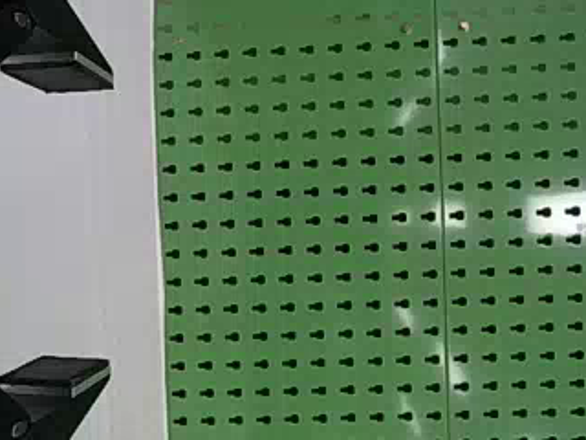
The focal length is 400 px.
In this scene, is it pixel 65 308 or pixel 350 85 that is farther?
pixel 350 85

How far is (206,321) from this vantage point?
71.2 centimetres

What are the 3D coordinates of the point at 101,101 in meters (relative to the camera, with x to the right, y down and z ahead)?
(-0.321, -0.198, 0.663)

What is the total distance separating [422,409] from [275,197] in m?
0.458

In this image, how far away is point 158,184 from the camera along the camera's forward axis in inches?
28.52

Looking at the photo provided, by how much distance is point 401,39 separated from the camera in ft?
2.323

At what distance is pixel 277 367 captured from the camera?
2.308 ft

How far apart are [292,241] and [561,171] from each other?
0.495 m

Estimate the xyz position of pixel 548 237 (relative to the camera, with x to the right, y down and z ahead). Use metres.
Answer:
(0.457, 0.031, 0.698)

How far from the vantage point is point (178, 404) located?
2.321 ft

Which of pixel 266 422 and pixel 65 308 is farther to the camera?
pixel 266 422

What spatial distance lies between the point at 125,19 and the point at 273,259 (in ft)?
1.624

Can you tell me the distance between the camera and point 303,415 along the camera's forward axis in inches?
27.57

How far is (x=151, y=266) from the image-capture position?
0.709 metres

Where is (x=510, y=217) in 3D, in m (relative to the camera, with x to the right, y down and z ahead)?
(0.386, -0.005, 0.698)

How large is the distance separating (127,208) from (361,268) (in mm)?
424

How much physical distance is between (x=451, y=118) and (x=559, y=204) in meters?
0.245

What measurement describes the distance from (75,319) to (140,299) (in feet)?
0.334

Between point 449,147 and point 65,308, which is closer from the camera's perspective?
point 65,308

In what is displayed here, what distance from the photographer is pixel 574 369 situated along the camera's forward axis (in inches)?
26.95

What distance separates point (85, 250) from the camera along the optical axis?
2.113ft
